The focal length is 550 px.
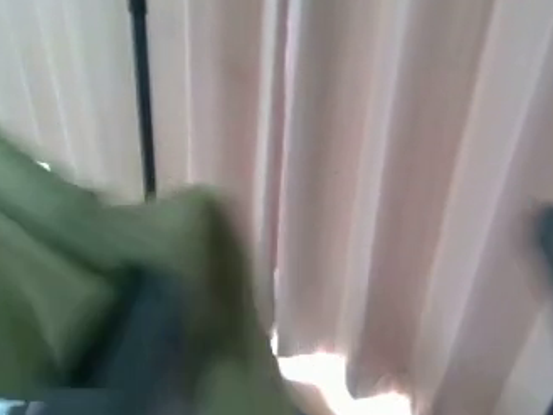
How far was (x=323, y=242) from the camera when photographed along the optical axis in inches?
37.78

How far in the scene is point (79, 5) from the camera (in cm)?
104.8

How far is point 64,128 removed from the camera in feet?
4.234

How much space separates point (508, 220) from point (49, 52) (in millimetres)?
949

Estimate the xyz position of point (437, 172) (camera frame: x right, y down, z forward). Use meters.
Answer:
(0.229, -0.050, 0.756)

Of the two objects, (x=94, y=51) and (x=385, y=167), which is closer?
(x=385, y=167)

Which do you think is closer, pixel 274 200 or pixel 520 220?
pixel 520 220

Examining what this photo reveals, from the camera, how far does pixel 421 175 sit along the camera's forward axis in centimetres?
77.9

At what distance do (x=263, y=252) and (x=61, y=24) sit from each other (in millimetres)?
580

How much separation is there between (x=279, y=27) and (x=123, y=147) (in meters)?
0.470

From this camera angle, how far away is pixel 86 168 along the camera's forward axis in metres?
1.312

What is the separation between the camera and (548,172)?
0.678m

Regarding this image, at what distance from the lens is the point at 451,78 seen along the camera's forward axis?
680 millimetres

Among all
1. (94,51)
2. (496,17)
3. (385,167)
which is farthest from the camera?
(94,51)

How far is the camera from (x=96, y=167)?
1284 mm

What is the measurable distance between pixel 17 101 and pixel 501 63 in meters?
1.124

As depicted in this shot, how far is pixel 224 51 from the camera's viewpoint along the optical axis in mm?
871

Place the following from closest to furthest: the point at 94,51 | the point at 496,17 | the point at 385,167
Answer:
the point at 496,17
the point at 385,167
the point at 94,51

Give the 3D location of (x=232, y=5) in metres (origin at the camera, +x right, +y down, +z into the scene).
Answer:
(-0.061, -0.293, 0.823)

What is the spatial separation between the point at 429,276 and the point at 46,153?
39.67 inches

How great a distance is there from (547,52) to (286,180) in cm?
46.5

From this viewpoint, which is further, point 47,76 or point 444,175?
point 47,76

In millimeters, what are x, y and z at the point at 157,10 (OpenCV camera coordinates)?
(-195, -326, 952)
